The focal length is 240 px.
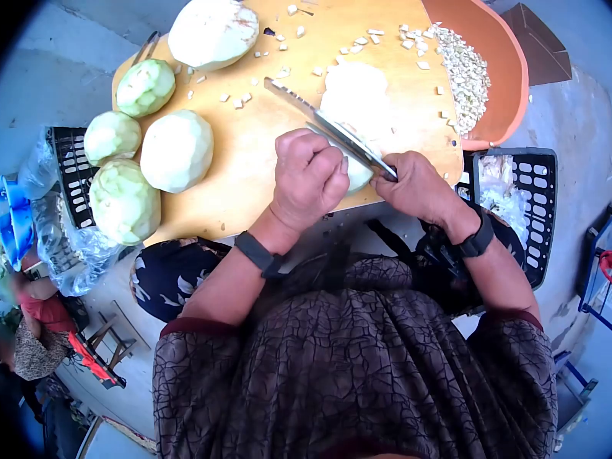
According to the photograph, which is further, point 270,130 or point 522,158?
point 522,158

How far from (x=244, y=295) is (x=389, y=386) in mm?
189

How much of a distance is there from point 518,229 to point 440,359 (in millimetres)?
639

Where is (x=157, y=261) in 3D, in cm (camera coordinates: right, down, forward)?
(-19.1, 3.9, 25.6)

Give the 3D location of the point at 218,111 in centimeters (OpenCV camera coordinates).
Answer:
(-13.6, -17.6, 30.6)

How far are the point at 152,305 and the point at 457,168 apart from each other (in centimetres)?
51.0

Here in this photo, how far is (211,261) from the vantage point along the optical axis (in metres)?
0.322

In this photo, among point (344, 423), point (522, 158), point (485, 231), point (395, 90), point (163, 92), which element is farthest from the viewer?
point (522, 158)

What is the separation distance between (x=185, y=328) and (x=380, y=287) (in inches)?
10.89

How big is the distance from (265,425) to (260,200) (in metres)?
0.295

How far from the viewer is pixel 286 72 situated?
287 mm

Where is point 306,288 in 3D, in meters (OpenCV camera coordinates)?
(0.000, 0.087, 0.337)

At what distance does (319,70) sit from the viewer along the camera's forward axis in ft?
0.938

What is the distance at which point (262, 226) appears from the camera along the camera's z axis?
28.6cm

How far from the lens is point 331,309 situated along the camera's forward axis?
252 mm

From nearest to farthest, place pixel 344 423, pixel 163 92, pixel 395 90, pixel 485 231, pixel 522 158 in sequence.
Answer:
pixel 344 423
pixel 485 231
pixel 163 92
pixel 395 90
pixel 522 158

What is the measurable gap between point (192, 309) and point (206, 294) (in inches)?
1.15

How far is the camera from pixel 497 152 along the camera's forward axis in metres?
0.368

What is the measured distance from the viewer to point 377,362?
175mm

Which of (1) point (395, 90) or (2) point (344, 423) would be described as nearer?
(2) point (344, 423)

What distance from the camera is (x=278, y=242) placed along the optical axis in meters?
0.280

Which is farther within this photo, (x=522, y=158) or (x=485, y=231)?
(x=522, y=158)

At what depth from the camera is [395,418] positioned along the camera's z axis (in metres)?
0.126
